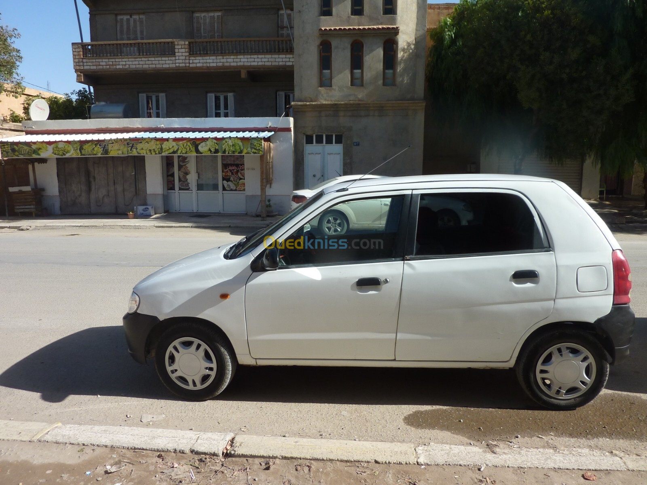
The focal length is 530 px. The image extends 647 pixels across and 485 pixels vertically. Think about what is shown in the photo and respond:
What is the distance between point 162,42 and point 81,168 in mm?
6238

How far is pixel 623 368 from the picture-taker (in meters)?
4.79

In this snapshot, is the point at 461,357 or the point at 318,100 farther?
the point at 318,100

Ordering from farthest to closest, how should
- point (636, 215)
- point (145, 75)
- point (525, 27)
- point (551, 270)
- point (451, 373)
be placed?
point (145, 75)
point (636, 215)
point (525, 27)
point (451, 373)
point (551, 270)

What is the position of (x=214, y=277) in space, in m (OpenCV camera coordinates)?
(-0.84, 0.27, 4.03)

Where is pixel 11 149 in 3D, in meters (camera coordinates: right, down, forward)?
(-11.27, -3.35, 19.03)

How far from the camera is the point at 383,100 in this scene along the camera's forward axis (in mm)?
20438

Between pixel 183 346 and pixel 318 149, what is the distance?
57.7 feet

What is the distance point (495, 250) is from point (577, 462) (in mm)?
1489

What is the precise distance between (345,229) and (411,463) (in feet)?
6.29

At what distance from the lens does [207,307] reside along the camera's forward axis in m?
3.99

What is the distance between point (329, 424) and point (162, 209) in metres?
18.2

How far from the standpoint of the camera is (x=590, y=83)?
1579 cm

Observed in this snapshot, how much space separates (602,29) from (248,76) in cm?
1322

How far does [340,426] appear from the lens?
12.5ft

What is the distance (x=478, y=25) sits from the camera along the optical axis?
706 inches

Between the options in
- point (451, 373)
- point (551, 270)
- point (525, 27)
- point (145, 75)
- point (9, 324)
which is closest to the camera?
point (551, 270)

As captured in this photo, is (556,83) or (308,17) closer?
(556,83)

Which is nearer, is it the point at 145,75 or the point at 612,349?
the point at 612,349

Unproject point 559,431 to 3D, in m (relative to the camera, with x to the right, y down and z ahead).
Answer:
(1.65, 1.32, 3.69)

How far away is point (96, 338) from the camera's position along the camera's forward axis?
5.74m

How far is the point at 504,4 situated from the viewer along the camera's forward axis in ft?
55.5

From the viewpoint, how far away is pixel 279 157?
1992 centimetres
